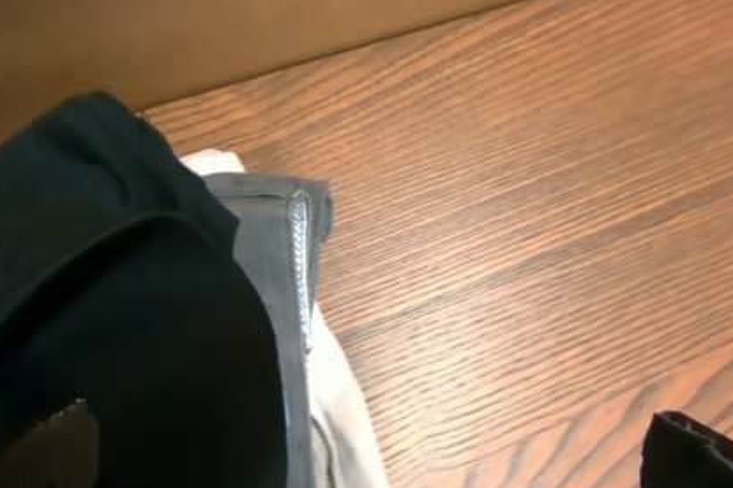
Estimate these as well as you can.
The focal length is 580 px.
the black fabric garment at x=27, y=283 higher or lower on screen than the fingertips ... Higher.
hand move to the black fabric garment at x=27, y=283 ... Left 6.8 centimetres, then up 1.3 centimetres, then forward 2.6 centimetres.
